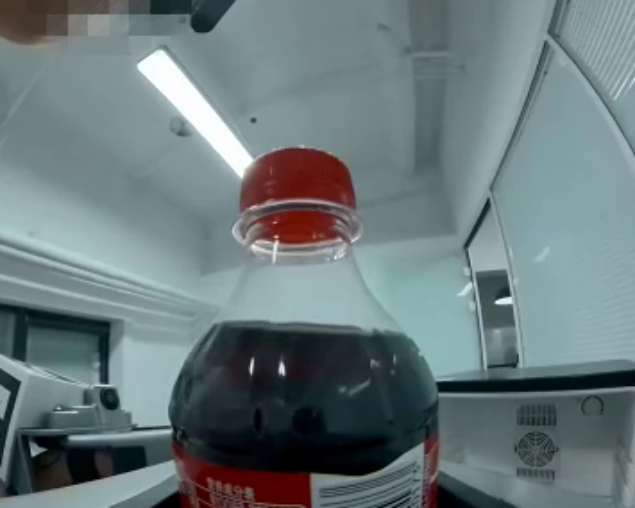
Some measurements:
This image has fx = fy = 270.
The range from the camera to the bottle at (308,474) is 4.5 cm.
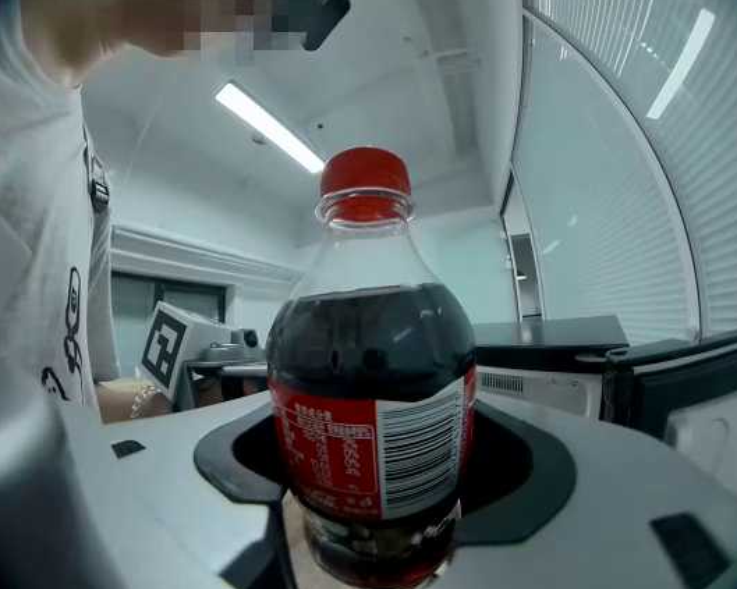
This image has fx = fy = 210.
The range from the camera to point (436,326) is 6.8 cm.
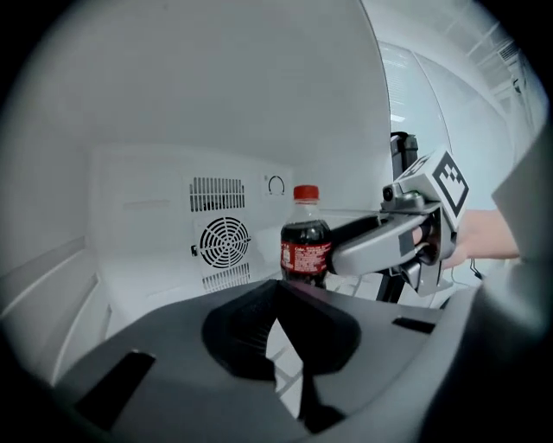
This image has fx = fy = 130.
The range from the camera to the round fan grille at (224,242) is 19.5 cm.
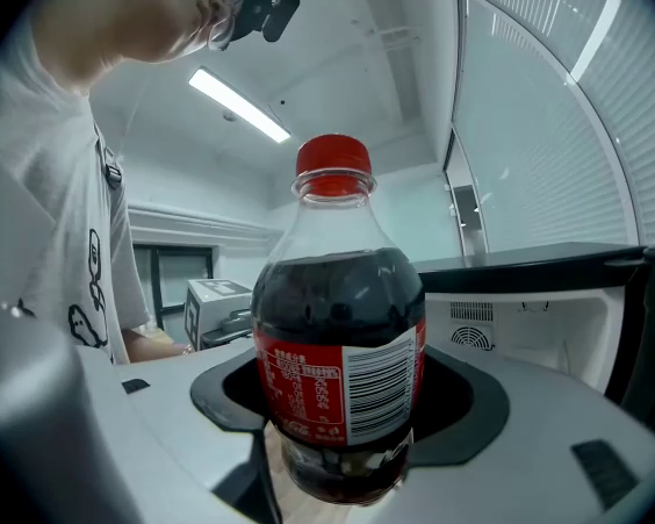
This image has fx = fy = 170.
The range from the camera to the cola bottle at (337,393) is 6.0 cm.
